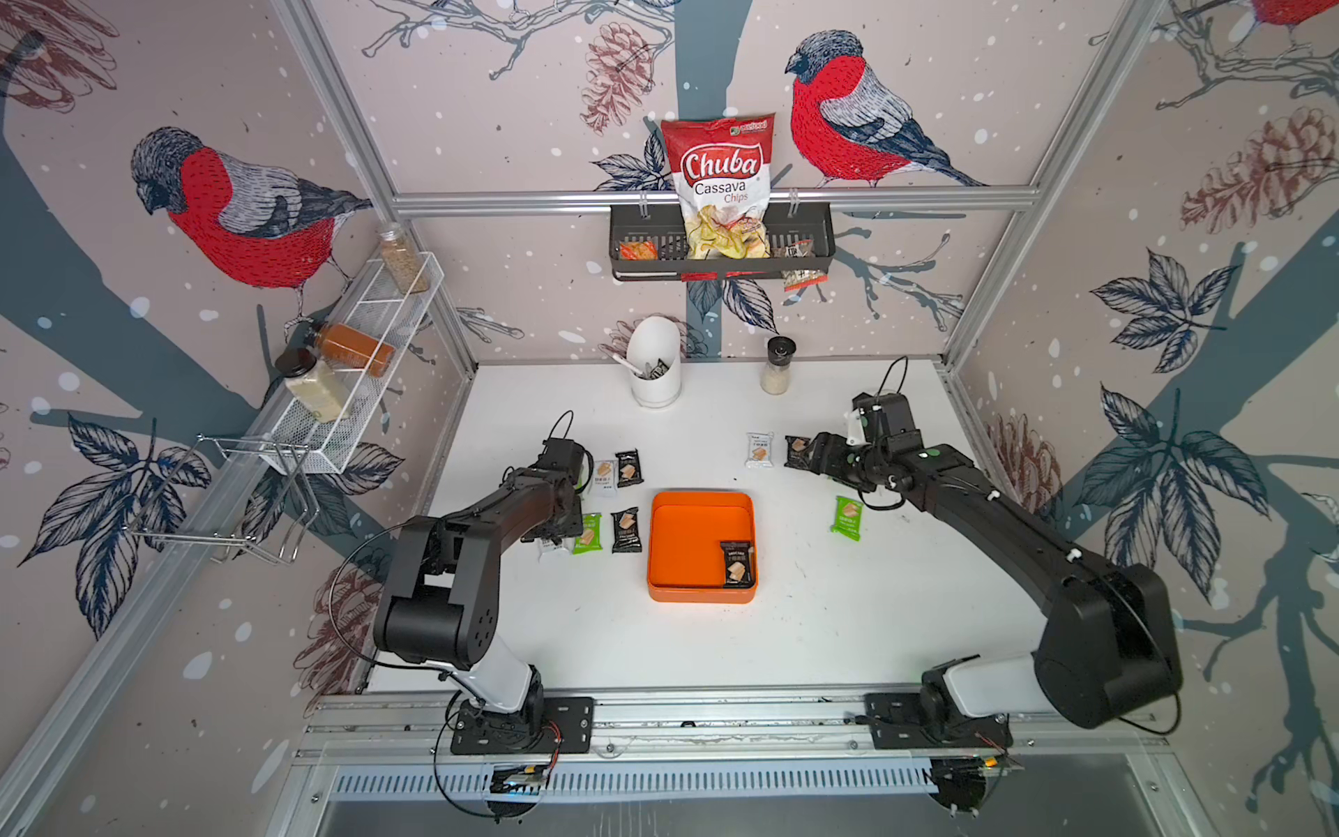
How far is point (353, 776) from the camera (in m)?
0.709
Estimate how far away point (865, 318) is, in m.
1.210
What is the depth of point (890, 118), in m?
0.872
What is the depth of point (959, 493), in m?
0.563
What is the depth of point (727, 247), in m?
0.873
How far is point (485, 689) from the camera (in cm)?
56.3
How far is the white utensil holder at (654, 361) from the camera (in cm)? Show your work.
Opposite edges: (654, 316), (654, 406)
Physical span ≈ 19.6 cm
Apparent span = 406 - 316 = 90 px
Focal length ≈ 510 px
Distance = focal length × physical span / apparent span = 510 × 19.6 / 90 = 111.1 cm
